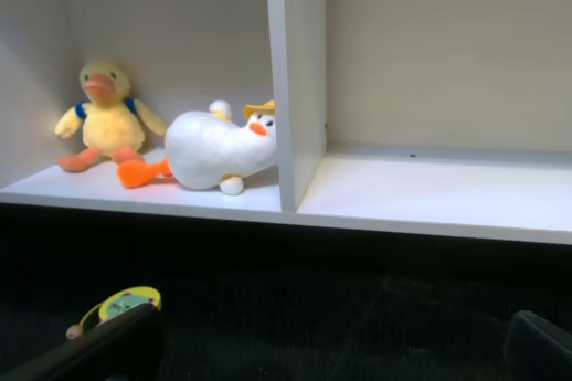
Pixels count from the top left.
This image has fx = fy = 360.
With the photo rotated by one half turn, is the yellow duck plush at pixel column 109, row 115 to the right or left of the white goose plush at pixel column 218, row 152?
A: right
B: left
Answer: A
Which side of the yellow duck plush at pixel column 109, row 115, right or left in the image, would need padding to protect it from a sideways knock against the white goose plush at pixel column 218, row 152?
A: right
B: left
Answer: A
